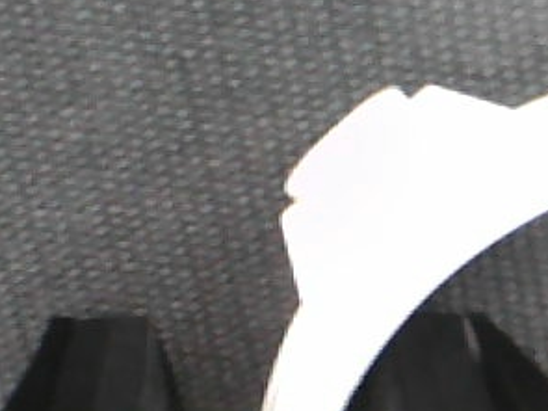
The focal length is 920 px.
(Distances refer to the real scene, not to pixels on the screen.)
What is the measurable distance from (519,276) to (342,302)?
37mm

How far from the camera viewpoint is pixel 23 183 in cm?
12.0

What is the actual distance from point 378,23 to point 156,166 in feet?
0.111

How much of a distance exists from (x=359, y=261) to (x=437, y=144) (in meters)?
0.015

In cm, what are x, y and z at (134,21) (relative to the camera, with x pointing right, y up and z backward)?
(-1.7, 2.3, -11.3)

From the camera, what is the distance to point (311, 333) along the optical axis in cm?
9.5

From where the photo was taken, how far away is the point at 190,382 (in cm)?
12.9

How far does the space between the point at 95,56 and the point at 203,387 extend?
0.048 m

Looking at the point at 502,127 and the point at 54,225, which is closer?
the point at 502,127

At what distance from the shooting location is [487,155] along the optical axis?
9.5 cm

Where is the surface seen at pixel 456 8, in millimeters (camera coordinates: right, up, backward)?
(22, 24, -112)

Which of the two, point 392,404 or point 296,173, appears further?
point 296,173

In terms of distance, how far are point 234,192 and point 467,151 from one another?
3.5cm

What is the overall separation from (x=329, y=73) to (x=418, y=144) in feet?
0.065

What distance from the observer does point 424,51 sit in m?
0.113

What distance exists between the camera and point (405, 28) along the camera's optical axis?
0.369ft

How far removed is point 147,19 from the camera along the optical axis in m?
0.113

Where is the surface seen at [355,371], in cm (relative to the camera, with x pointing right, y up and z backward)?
(0.8, -1.7, -9.6)

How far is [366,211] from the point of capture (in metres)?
0.099

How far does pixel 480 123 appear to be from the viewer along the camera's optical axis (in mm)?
101
